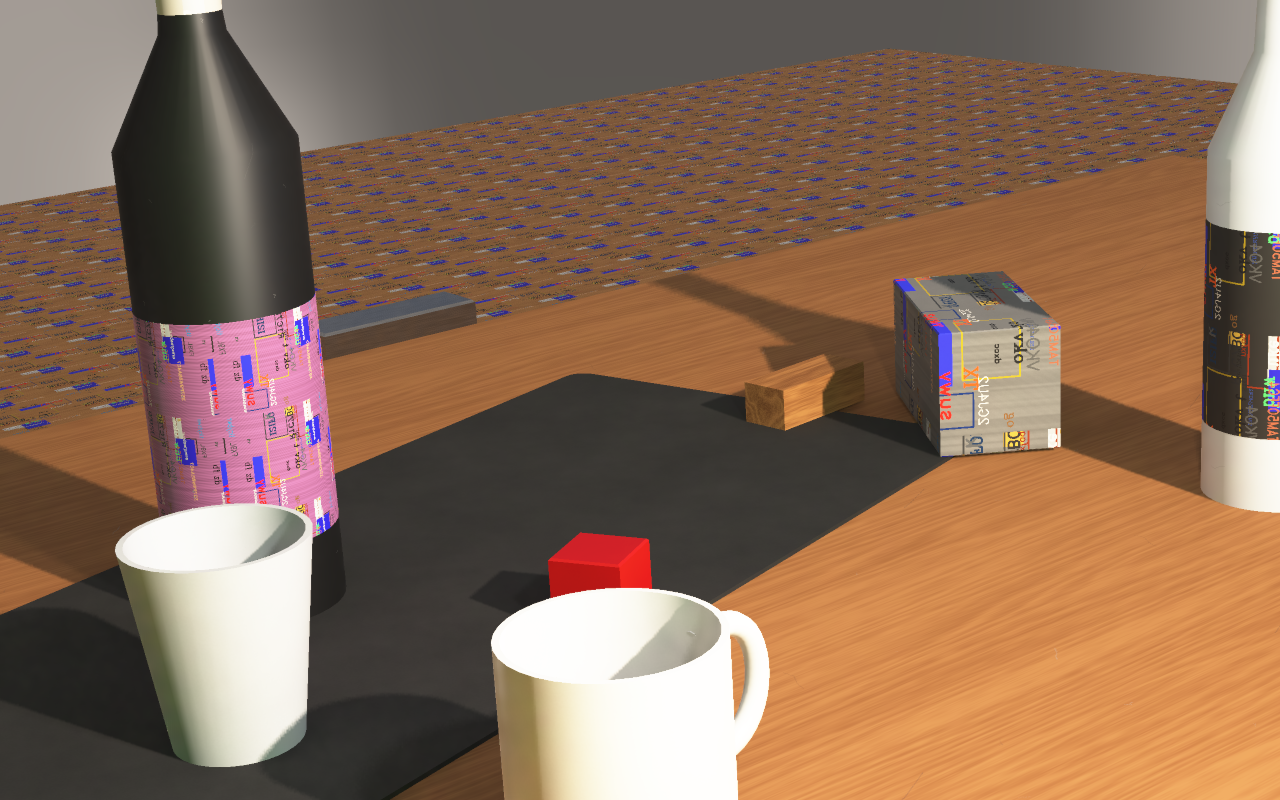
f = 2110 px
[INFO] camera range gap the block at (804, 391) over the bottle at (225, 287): 308 mm
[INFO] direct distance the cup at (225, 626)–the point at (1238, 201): 554 mm
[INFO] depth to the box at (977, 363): 1205 mm
